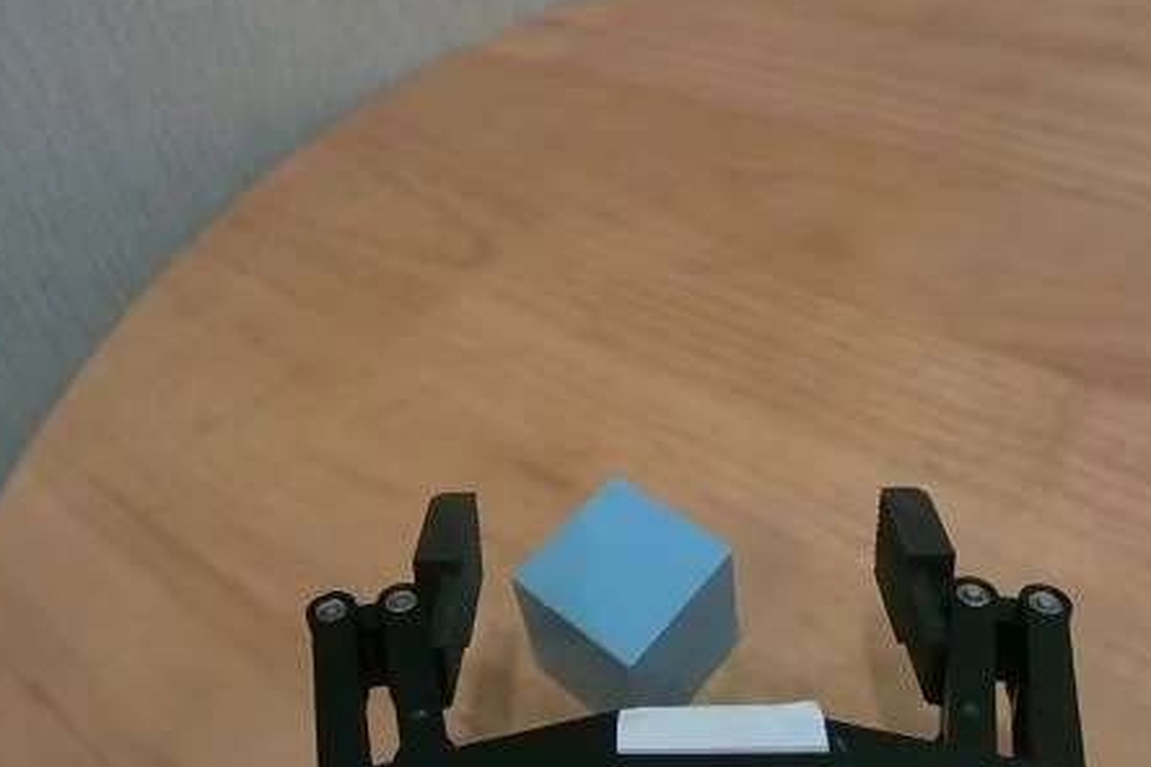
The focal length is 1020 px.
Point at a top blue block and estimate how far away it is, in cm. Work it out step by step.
Position in the image: (618, 571)
Endpoints: (571, 622), (668, 511)
Size in pixels = sqrt((668 - 571)^2 + (622 - 511)^2) = 147 px
Actual size ≈ 2.8 cm
Distance from the camera = focal length * actual size / size in pixels = 1020 * 2.8 / 147 = 19.4 cm
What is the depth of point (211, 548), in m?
0.241
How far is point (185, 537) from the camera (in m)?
0.244
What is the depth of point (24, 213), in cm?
34.7
